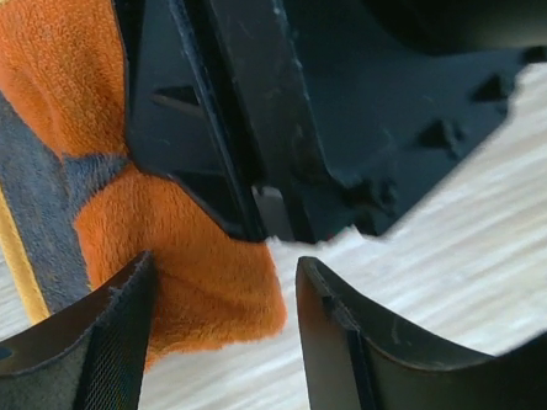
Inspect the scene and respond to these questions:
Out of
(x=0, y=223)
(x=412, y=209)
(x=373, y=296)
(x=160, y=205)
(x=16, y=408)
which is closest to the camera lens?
(x=16, y=408)

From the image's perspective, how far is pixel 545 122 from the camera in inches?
8.77

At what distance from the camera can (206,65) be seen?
0.07m

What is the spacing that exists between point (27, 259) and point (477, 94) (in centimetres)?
15.4

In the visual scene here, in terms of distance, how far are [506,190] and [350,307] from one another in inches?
5.87

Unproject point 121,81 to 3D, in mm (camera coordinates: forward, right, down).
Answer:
(132, -42, -34)

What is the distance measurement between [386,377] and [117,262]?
0.10m

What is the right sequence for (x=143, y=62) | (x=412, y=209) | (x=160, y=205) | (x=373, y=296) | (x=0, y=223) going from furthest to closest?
(x=373, y=296)
(x=0, y=223)
(x=160, y=205)
(x=143, y=62)
(x=412, y=209)

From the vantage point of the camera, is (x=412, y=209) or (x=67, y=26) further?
(x=67, y=26)

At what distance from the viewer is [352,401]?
84mm

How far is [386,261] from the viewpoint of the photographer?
0.21 metres

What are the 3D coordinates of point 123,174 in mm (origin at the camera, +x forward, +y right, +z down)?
(144, -45, -9)

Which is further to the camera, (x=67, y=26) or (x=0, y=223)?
(x=0, y=223)

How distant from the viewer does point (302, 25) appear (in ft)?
0.18

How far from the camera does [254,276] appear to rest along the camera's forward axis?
0.15m

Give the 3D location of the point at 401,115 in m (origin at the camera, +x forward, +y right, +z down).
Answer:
(0.071, 0.018, -0.013)

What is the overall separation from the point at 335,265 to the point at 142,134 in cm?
10.7

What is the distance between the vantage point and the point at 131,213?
144 mm

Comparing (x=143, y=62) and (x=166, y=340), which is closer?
(x=143, y=62)

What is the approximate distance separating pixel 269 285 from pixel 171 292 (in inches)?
1.19

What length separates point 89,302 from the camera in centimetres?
10.2

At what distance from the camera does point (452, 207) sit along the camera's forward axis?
0.709ft

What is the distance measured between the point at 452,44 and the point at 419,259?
163 mm
